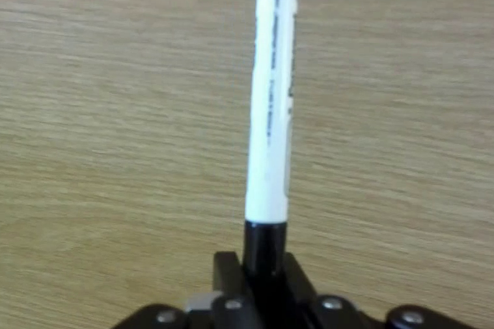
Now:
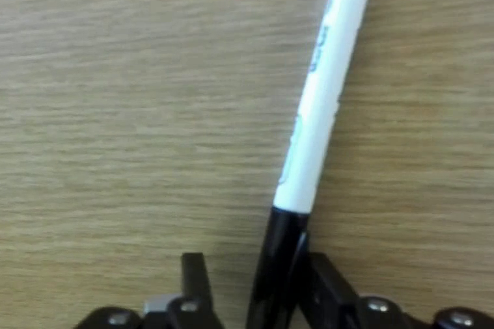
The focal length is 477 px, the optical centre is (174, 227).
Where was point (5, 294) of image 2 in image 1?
[134, 246]
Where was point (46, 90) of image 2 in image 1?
[199, 100]
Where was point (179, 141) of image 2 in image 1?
[298, 157]
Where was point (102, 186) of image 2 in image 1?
[229, 180]
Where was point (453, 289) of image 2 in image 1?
[473, 291]
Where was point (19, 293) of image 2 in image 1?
[145, 246]
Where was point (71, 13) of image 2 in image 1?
[233, 45]
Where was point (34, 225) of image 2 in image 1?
[168, 199]
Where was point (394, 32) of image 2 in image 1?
[480, 109]
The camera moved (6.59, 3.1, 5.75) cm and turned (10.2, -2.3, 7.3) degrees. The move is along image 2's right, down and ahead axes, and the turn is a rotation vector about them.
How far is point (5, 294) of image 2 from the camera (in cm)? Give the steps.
Same point in image 1: (134, 246)
Lens distortion: small
Without the rotation = (134, 246) rotated by (-10.2, 2.3, -7.3) degrees = (161, 336)
Disparity in x = 161 - 5 = 156 px
Pixels from centre = 161 - 174 = -13 px
Depth = (focal length × move right - pixels from centre × move ahead) / disparity = (477 × 6.59 - (-13) × 5.75) / 156 = (3143.43 - (-74.75)) / 156 = 3218.18 / 156 = 20.6 cm
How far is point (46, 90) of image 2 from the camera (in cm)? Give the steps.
Same point in image 1: (199, 100)
Lens distortion: small
Without the rotation = (199, 100) rotated by (-10.2, 2.3, -7.3) degrees = (207, 184)
Disparity in x = 207 - 46 = 161 px
Pixels from centre = 207 - 174 = 33 px
Depth = (focal length × move right - pixels from centre × move ahead) / disparity = (477 × 6.59 - 33 × 5.75) / 161 = (3143.43 - 189.75) / 161 = 2953.68 / 161 = 18.3 cm
